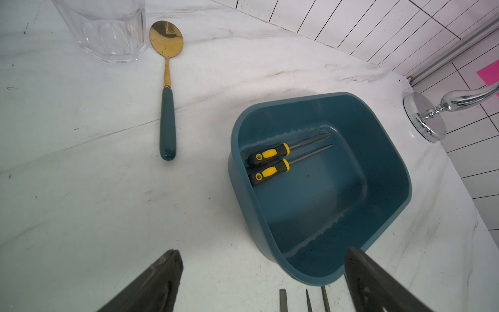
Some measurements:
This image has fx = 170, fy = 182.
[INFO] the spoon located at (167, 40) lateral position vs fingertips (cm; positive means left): 11.7
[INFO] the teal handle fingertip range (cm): 16.1
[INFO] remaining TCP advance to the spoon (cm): 20.2
